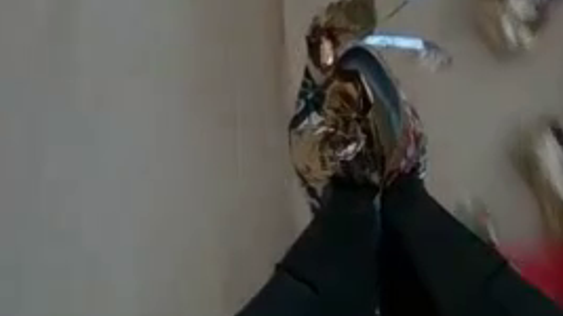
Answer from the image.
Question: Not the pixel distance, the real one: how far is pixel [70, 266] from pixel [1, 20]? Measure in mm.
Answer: 79 mm

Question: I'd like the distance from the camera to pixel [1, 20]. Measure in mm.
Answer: 210 mm

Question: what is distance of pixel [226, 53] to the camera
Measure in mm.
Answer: 215 mm

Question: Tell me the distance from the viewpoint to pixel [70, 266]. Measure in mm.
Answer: 194 mm

